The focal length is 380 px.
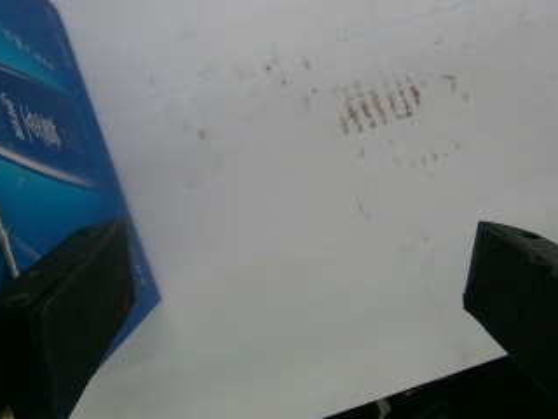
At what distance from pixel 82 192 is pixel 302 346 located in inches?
8.19

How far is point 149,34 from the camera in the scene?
298 mm

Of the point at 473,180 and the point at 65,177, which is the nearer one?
the point at 65,177

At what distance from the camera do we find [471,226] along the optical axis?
13.00 inches

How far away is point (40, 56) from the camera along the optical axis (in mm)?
223

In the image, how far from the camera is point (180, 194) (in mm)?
303

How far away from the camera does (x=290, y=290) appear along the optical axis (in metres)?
0.314

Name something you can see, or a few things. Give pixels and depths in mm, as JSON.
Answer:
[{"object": "blue box", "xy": [37, 149], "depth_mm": 182}]

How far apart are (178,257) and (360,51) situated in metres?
0.226

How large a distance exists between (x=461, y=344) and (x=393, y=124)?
0.197 metres

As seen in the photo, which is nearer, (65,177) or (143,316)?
(65,177)

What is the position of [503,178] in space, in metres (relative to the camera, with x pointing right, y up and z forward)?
(0.191, 0.026, 0.333)

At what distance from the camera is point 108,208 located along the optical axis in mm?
256

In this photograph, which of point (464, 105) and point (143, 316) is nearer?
point (143, 316)

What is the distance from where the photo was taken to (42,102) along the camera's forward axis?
204 millimetres

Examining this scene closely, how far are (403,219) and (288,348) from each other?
145 millimetres

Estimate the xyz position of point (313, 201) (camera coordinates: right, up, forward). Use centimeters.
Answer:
(2.8, 0.6, 31.5)

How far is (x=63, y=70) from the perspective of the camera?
25.4 cm
